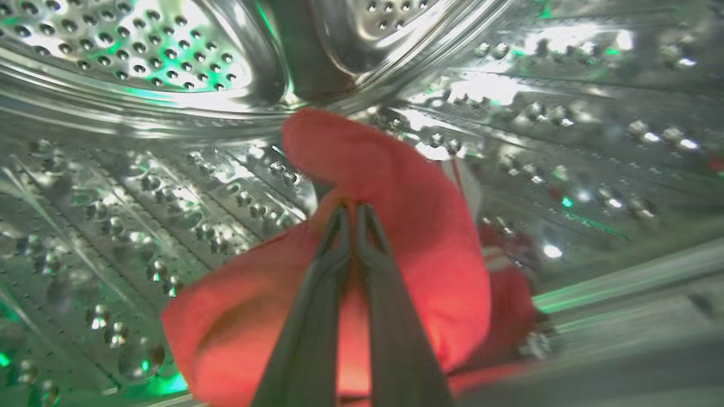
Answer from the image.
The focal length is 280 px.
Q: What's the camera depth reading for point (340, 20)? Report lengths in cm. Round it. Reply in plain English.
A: Point (340, 20) lies at roughly 27 cm from the camera.
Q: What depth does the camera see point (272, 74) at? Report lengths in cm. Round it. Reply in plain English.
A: Along the camera's viewing axis, point (272, 74) is 30 cm out.
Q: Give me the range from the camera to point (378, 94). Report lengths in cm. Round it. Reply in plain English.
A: By my estimate, point (378, 94) is 32 cm from the camera.
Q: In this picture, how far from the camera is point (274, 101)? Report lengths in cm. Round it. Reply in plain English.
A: The image puts point (274, 101) at a depth of 31 cm.
